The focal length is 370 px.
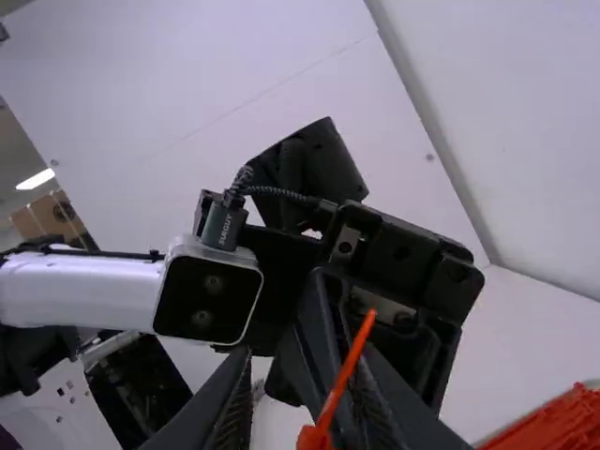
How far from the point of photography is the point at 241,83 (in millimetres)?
794

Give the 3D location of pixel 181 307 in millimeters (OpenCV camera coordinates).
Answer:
(-52, 34, 160)

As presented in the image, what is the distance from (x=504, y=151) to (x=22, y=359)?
0.76 m

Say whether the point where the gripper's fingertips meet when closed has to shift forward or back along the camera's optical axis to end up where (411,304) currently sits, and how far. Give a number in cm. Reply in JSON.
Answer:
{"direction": "forward", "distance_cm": 5.8}

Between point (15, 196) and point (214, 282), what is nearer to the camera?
point (214, 282)

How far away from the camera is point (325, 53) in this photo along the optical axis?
803 millimetres

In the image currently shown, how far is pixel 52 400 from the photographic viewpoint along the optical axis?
1.057ft

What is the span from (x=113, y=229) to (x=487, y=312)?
80.3 cm

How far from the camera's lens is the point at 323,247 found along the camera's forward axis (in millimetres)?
176

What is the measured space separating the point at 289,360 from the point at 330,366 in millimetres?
42

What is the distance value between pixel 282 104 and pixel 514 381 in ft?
2.19

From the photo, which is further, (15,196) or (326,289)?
(15,196)

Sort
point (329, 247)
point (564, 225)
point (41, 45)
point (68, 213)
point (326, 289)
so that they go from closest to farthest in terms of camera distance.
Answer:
point (326, 289)
point (329, 247)
point (564, 225)
point (41, 45)
point (68, 213)

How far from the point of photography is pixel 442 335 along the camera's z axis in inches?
5.81

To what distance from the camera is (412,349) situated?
14.5 centimetres

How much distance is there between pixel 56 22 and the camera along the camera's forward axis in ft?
2.46

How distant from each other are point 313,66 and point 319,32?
7.2 centimetres

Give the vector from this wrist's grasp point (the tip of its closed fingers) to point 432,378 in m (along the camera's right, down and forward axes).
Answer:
(0.047, 0.019, 0.038)

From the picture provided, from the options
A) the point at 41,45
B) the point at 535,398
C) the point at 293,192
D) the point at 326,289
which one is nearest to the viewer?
the point at 326,289

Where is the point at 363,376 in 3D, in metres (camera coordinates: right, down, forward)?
(0.013, 0.032, 0.079)

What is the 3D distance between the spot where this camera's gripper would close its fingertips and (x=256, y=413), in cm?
81.2

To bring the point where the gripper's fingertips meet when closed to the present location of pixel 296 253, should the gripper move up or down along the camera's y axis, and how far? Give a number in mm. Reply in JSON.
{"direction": "up", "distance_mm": 23}

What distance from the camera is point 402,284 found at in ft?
0.53

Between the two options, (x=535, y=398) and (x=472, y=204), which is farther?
(x=472, y=204)

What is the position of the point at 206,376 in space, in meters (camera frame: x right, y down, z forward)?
(-0.221, 0.344, 0.855)

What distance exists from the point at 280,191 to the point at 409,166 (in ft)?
2.28

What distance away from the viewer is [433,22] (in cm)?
68.3
